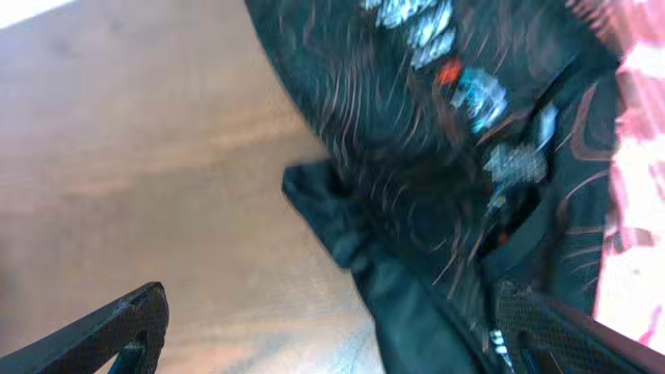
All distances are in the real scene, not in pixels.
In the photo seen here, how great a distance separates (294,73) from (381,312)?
0.249m

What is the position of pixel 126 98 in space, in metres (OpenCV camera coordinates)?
(-0.246, -0.106, 0.406)

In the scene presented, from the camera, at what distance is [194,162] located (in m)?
0.349

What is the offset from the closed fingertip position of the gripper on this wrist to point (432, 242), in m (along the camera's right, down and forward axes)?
(0.073, 0.005, 0.141)

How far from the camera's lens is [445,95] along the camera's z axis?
0.923ft

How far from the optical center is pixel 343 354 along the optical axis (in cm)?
25.4

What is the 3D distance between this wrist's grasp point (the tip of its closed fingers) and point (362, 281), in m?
0.167

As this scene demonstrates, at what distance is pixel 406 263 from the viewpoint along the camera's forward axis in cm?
23.6

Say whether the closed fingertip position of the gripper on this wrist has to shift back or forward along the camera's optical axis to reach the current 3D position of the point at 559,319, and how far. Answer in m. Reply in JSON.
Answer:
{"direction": "back", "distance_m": 0.027}

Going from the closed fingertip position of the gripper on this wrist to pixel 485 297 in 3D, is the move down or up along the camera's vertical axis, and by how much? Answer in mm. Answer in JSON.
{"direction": "down", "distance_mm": 37}

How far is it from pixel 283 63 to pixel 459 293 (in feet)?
0.927

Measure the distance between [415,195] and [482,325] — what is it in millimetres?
97

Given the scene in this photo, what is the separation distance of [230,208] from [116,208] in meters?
0.133

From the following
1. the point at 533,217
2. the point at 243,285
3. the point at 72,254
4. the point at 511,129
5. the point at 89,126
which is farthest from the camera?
the point at 89,126

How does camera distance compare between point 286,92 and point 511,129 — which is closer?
point 511,129

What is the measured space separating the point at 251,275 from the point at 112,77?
327 millimetres

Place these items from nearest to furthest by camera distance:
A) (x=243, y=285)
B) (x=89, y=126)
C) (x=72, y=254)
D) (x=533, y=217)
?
(x=533, y=217) → (x=243, y=285) → (x=72, y=254) → (x=89, y=126)

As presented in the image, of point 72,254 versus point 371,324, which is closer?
point 371,324

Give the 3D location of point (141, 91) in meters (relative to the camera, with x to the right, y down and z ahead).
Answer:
(-0.226, -0.113, 0.403)

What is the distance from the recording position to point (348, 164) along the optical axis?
0.962 feet

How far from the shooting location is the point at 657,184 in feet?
0.751

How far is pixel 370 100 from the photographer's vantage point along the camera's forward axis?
1.030ft

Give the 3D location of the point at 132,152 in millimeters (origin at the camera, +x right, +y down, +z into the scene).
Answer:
(-220, -37, 374)

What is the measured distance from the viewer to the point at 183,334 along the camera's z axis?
0.948 feet

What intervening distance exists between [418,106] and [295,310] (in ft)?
0.651

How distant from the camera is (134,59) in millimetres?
425

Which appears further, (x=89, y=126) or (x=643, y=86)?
(x=89, y=126)
